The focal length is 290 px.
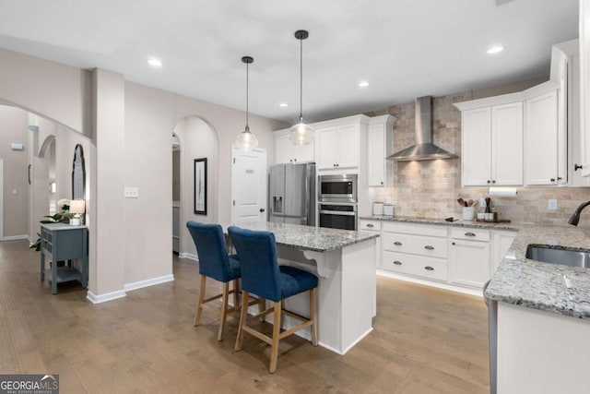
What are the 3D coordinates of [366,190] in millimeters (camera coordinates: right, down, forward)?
(1140, -103, 4645)

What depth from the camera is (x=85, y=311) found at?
303 centimetres

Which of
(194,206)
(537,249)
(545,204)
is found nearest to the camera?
(537,249)

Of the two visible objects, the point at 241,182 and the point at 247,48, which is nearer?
the point at 247,48

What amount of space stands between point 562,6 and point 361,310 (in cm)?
281

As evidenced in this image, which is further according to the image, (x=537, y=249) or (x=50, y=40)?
(x=50, y=40)

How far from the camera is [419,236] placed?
12.9ft

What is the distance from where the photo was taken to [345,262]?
7.51 ft

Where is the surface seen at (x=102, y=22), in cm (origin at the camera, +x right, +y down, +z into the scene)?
(-159, -144, 241)

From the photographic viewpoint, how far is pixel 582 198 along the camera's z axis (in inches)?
128

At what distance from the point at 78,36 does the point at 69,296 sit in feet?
9.31

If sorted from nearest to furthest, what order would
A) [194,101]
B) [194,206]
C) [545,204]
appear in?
[545,204] → [194,101] → [194,206]

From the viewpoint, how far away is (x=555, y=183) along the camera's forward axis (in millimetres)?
3047

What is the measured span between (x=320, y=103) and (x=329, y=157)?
864mm

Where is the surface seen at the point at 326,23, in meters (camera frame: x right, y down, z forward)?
(0.26, -1.44, 2.42)

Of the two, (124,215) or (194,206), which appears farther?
(194,206)

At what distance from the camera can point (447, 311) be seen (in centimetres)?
308

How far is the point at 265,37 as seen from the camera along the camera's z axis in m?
2.64

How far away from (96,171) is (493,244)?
4.64 m

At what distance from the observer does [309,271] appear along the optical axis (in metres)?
2.44

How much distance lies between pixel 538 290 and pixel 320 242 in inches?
55.2

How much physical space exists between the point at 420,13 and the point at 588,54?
1436 millimetres

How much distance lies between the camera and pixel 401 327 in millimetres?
2709
